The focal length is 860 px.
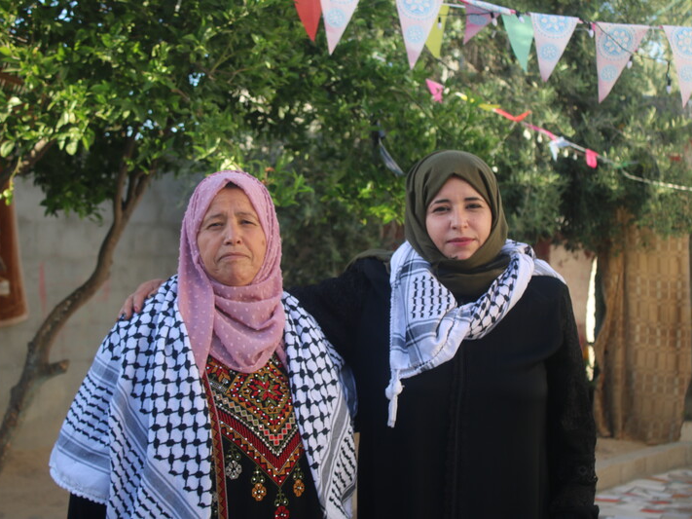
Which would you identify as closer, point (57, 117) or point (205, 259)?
point (205, 259)

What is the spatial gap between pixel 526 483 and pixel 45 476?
4.53 metres

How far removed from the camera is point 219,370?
2.10 m

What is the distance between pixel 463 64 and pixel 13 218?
12.4 ft

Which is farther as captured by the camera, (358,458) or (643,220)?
(643,220)

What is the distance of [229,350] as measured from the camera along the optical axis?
6.86 feet

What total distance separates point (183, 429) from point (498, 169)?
5.56 meters

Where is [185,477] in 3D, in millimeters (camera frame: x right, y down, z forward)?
(-368, 500, 1964)

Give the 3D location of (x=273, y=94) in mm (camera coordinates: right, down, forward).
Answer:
(-283, -638, 3324)

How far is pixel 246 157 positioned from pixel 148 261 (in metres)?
1.39

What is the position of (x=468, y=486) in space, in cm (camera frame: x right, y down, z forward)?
(32, 59, 223)

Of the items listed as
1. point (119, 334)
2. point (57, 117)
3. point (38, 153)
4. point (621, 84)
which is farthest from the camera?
point (621, 84)

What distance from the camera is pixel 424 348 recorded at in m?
2.24

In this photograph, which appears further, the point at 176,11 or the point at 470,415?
the point at 176,11

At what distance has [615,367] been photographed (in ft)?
28.7

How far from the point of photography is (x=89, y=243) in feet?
21.4

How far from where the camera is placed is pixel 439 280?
2.36 metres

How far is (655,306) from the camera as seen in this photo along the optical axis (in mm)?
8564

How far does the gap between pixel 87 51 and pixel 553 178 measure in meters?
4.64

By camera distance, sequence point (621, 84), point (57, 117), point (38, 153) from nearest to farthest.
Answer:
point (57, 117) → point (38, 153) → point (621, 84)

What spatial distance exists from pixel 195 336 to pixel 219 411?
19cm

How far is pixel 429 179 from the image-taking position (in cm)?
238

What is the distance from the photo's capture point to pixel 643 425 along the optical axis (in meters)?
8.63
